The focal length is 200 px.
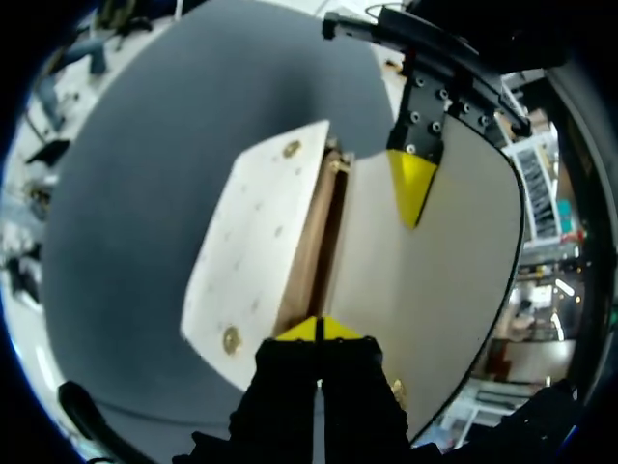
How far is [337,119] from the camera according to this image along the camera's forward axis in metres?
0.368

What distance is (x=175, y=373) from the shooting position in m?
0.174

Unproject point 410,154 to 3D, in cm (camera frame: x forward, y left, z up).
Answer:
(8.9, -4.6, 4.3)

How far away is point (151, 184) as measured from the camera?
7.65 inches

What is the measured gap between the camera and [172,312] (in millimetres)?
192

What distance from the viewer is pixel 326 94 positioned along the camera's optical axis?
36.8 centimetres

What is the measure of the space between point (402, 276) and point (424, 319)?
0.094ft

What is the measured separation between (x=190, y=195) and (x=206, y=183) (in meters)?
0.027

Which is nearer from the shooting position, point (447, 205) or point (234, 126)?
point (447, 205)

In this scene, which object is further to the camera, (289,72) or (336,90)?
(336,90)

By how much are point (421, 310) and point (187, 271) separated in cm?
24.3

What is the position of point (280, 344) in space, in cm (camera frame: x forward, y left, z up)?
(7.5, 1.6, -4.2)

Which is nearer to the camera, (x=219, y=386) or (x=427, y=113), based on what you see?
(x=427, y=113)

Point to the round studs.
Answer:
(231,339)

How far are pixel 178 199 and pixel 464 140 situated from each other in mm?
287

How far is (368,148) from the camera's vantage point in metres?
0.399

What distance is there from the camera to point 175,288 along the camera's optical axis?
200mm

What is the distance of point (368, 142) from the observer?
403 mm
